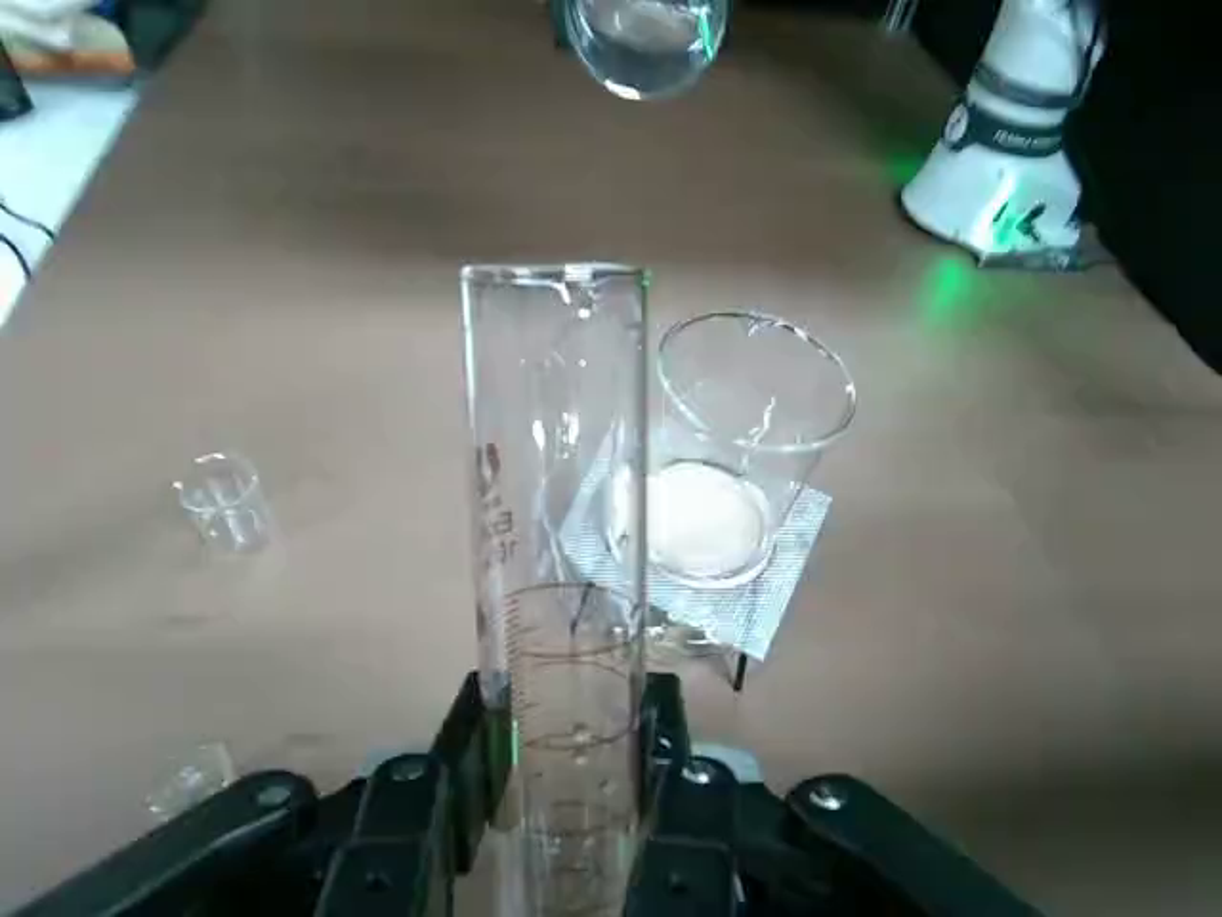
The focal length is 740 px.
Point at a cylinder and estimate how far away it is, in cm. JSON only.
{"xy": [554, 333], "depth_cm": 11.6}
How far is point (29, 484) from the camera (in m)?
0.534
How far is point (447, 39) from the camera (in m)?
1.088
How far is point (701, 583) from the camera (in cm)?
39.9
